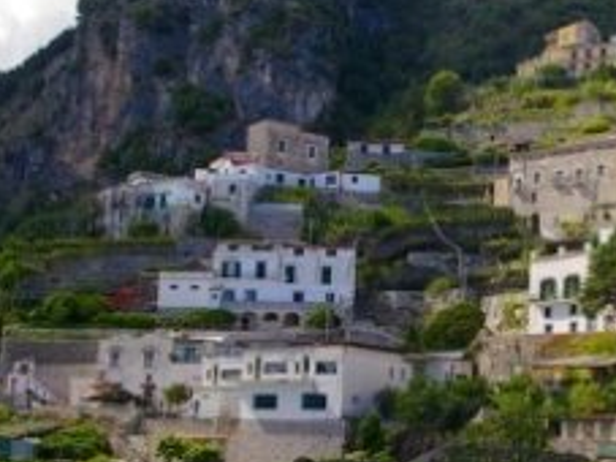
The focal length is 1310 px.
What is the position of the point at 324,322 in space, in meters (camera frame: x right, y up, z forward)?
(0.90, -4.94, 71.77)

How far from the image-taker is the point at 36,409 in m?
65.8

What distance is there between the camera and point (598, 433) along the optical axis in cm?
4877

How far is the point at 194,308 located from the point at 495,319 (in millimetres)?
17216

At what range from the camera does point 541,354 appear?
58.9m

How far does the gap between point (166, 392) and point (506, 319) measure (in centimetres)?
1732

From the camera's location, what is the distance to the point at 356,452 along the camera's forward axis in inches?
2094

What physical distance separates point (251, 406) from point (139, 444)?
5.93 meters

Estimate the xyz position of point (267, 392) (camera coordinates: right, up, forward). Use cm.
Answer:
(-174, -699, 5735)

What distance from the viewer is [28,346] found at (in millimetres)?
68887

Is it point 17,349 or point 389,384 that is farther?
point 17,349

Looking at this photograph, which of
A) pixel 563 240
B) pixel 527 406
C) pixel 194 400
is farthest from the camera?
pixel 563 240

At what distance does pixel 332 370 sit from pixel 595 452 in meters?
12.7

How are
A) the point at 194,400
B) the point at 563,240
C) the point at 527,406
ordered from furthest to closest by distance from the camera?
the point at 563,240
the point at 194,400
the point at 527,406

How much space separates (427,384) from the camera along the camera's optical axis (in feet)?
187

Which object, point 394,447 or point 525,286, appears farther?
point 525,286

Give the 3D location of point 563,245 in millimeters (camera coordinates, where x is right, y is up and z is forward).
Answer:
(13110, -728, 66887)

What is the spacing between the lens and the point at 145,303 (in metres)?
77.3

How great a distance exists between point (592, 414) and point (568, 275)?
13775 mm

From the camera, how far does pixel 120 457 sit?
196ft

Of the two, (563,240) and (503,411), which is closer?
(503,411)

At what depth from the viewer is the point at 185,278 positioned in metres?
75.5

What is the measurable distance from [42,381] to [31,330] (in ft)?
12.4
